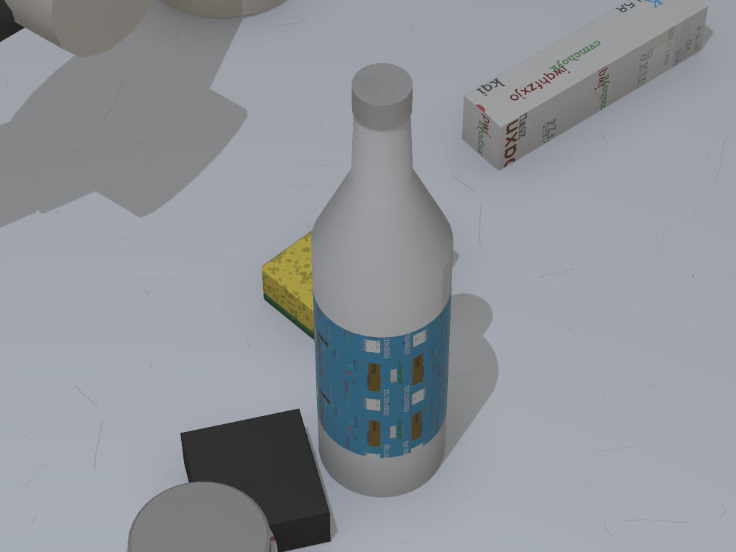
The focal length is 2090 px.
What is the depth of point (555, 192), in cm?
138.9
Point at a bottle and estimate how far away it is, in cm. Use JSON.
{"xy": [382, 303], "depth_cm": 109.6}
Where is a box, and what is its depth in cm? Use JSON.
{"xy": [579, 76], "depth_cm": 139.9}
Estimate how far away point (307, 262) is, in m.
1.308
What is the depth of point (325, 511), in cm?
118.7
